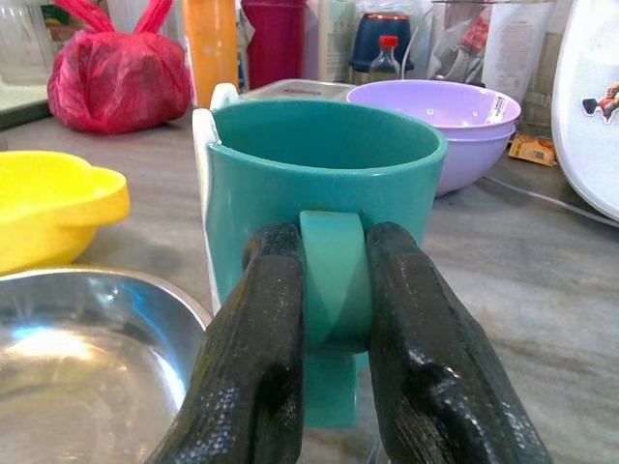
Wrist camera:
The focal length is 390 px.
Input: Taking depth into account, what's the distance between the surface at [5, 208] and the teal mug at pixel [325, 188]?
Output: 23.9 cm
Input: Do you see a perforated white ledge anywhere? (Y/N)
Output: N
